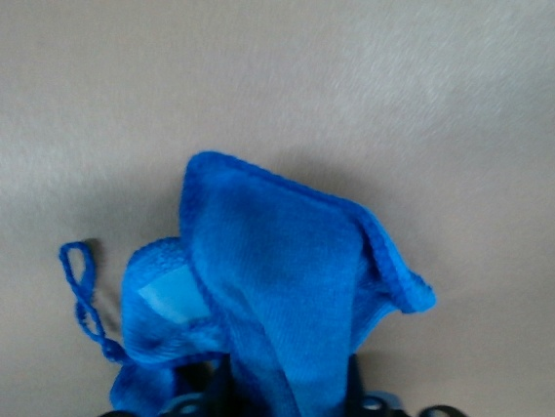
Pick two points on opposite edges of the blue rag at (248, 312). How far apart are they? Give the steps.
Actual size ≈ 7.9 cm
Edge pixels: (142, 248), (347, 373)
Size in pixels = √((347 − 142)² + (373 − 248)²) = 240 px
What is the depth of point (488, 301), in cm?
14.3
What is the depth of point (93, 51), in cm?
12.1
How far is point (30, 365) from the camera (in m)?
0.146
